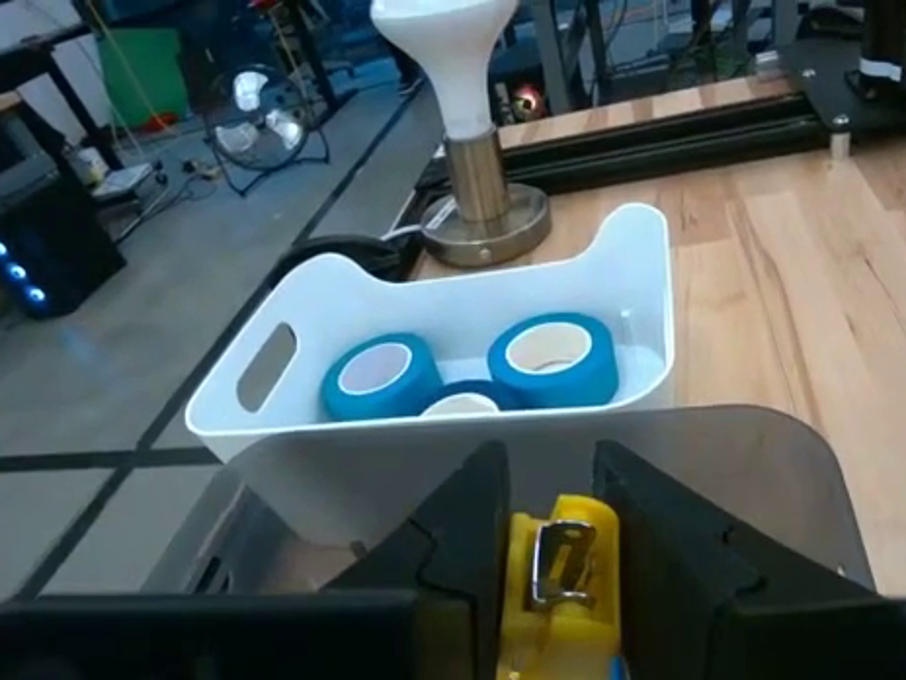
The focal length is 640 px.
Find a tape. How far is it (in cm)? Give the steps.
Pixel: (553, 354)
Opposite edges: (489, 365), (613, 356)
Size in the image = √((613 − 489)² + (365 − 356)²) = 124 px
True size ≈ 6.0 cm
Depth = focal length × true size / size in the image = 640 × 6.0 / 124 = 31.0 cm
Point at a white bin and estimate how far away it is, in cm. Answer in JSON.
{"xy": [340, 505], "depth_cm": 25.6}
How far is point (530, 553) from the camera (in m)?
0.084
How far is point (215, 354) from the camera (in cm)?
213.8
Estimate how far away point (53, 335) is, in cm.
264.5
